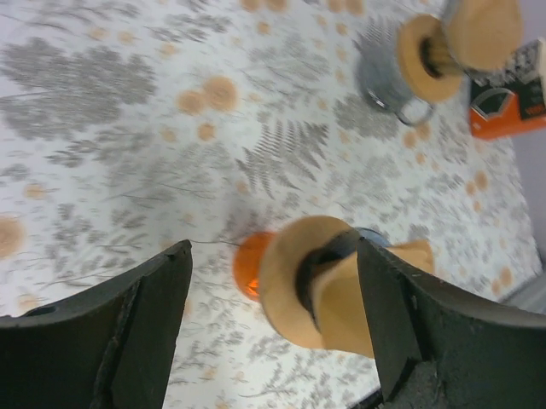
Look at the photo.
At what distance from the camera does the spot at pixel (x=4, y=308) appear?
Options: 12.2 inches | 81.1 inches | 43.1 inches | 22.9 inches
12.2 inches
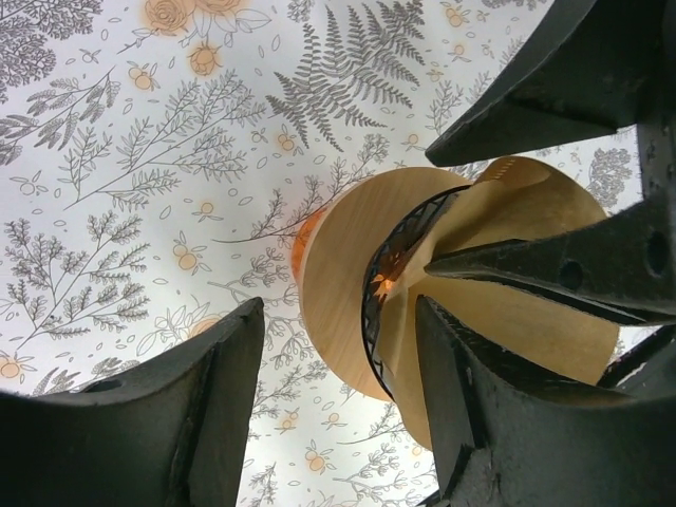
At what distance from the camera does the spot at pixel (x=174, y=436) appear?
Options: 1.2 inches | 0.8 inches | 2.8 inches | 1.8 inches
2.8 inches
